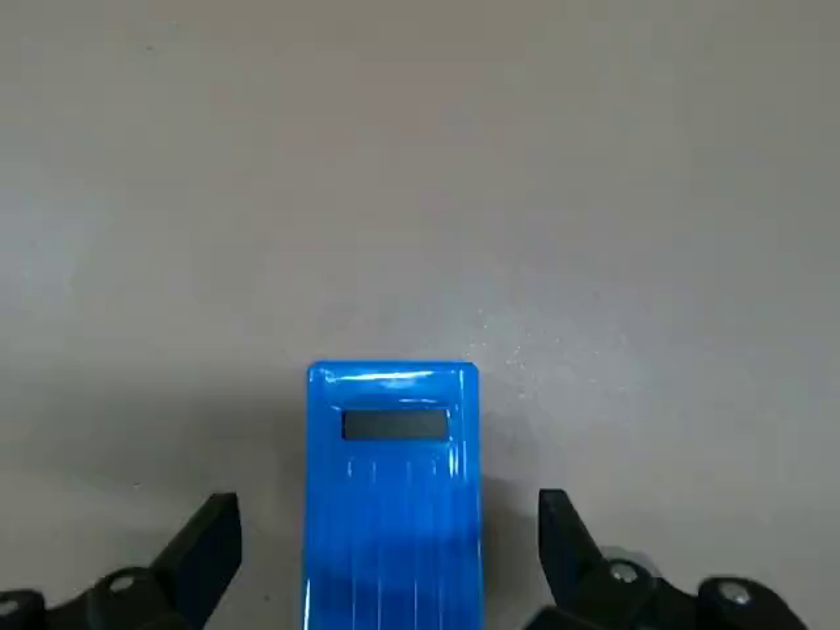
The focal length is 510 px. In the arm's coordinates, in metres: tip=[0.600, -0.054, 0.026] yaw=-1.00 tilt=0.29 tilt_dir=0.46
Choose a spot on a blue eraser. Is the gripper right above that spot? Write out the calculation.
Blue eraser: pixel (394, 486)
Spot straight below the gripper: (393, 495)
Gap right in the picture ≈ 0.001 m
Gap up in the picture ≈ 0.005 m
Picture right, in the arm's axes = (cos(yaw), sin(yaw)) = (cos(-1.00), sin(-1.00)) = (0.540, -0.841)
Picture up, in the arm's axes = (-sin(yaw), cos(yaw)) = (0.841, 0.540)
Move = gap right * picture right + gap up * picture up = 0.001 * (0.540, -0.841) + 0.005 * (0.841, 0.540) = (0.005, 0.002) m
Target = tip + move = (0.600, -0.054) + (0.005, 0.002) = (0.605, -0.052) m
Length of the move = sqrt(0.005^2 + 0.002^2) = 0.005 m
Lined up (within 0.02 m)? 0.005 < 0.02, so yes
